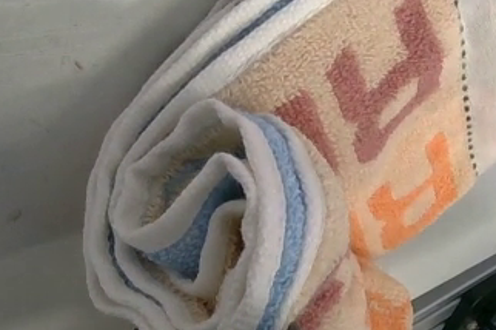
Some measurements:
Q: Give the along-axis distance from the fingertip plane to the towel at column 333, row 107. (Unit: inches) Digits only.
A: 1.4
Q: Is the towel at column 333, row 107 on the left or right of the gripper as seen in the photo?
A: right
